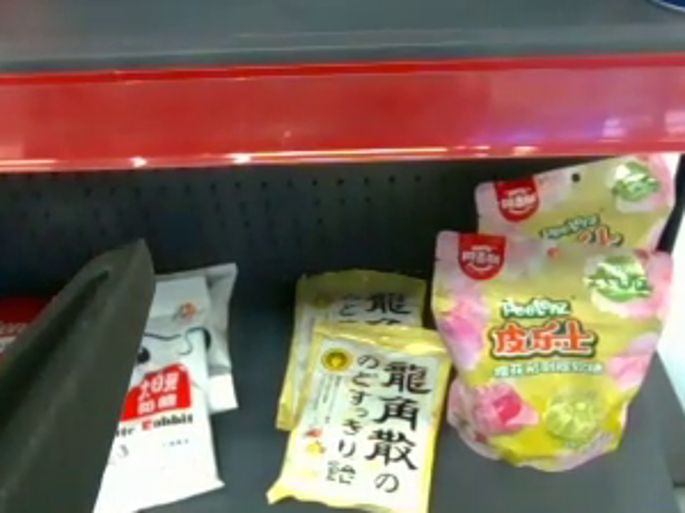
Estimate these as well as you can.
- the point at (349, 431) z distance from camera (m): 0.649
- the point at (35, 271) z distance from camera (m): 0.836
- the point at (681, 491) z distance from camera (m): 1.153
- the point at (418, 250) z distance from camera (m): 0.808
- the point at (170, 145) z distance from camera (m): 0.325
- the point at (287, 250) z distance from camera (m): 0.812
